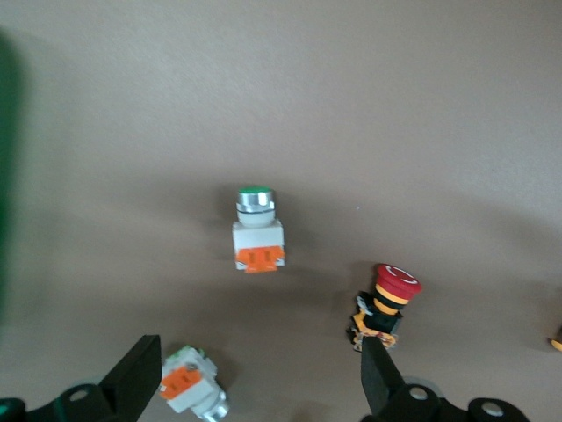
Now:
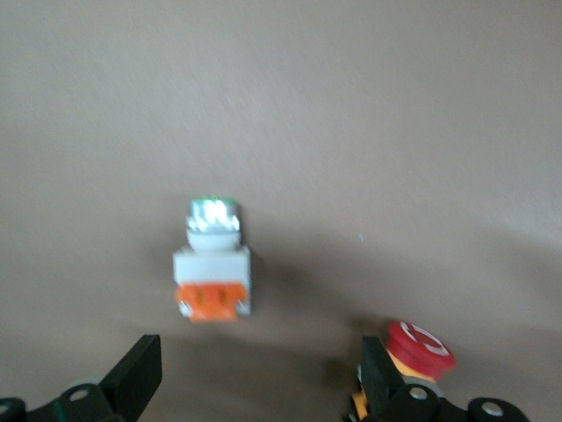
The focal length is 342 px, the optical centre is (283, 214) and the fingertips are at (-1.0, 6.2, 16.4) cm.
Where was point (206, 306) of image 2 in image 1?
[256, 262]
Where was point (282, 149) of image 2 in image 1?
[299, 146]
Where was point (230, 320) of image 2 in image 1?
[272, 270]
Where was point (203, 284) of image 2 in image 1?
[253, 248]
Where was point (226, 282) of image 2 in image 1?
[269, 246]
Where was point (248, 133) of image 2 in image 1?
[274, 135]
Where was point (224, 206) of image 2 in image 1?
[263, 193]
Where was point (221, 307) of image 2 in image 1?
[266, 262]
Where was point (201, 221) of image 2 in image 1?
[248, 204]
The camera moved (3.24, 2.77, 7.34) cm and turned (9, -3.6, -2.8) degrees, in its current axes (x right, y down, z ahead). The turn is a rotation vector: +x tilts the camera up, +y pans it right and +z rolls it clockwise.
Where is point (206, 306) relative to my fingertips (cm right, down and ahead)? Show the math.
In image 1: (256, 262)
Lens distortion: small
With the camera's turn undone = (256, 262) rotated by (-9, 3.6, 2.8) degrees = (273, 317)
Disparity in x = 273 - 206 = 67 px
Pixels from centre = 273 - 283 = -10 px
Depth = (focal length · move right - pixels from centre · move ahead) / disparity = (342 · 3.24 - (-10) · 7.34) / 67 = (1108.08 - (-73.4)) / 67 = 1181.48 / 67 = 17.6 cm
Right of the camera = (x - centre x) · depth / focal length = (206 - 283) · 17.6 / 342 = -4.0 cm
Down from the camera = (y - centre y) · depth / focal length = (306 - 214) · 17.6 / 342 = 4.7 cm
Offset = (right, down, depth) - fingertips = (-4.0, 4.7, 17.6) - (-1.0, 6.2, 16.4) = (-3.0, -1.5, 1.2) cm
Between the fingers? maybe
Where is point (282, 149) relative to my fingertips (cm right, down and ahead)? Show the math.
In image 1: (299, 146)
Lens distortion: small
With the camera's turn undone = (299, 146) rotated by (-9, 3.6, 2.8) degrees = (322, 202)
Disparity in y = 202 - 149 = 53 px
Pixels from centre = 202 - 214 = -12 px
Depth = (focal length · move down - pixels from centre · move ahead) / disparity = (342 · 2.77 - (-12) · 7.34) / 53 = (947.34 - (-88.08)) / 53 = 1035.42 / 53 = 19.5 cm
Right of the camera = (x - centre x) · depth / focal length = (282 - 283) · 19.5 / 342 = -0.1 cm
Down from the camera = (y - centre y) · depth / focal length = (149 - 214) · 19.5 / 342 = -3.7 cm
Offset = (right, down, depth) - fingertips = (-0.1, -3.7, 19.5) - (-1.0, 6.2, 16.4) = (0.9, -9.9, 3.1) cm
Between the fingers? no
